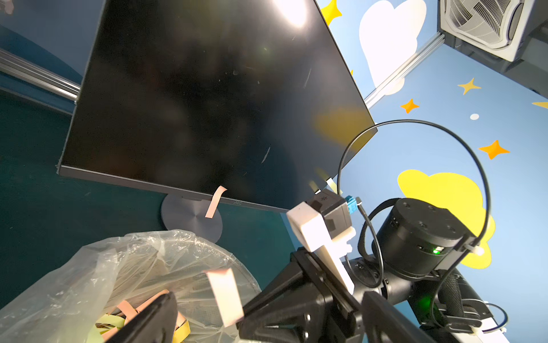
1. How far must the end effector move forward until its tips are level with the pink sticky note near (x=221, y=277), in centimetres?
Around 4.2 centimetres to go.
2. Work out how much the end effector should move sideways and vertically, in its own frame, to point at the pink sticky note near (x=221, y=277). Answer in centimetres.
To center the pink sticky note near (x=221, y=277) on the tool axis, the gripper moves 3.8 centimetres left and 4.0 centimetres down.
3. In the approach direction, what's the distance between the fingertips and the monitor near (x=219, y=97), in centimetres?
I'd say 24.1 centimetres.
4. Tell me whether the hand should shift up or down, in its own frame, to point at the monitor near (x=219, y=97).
In the gripper's own frame, pointing straight at the monitor near (x=219, y=97) requires the gripper to move up.
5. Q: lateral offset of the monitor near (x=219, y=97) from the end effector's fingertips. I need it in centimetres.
About 7.3 centimetres left, I think.
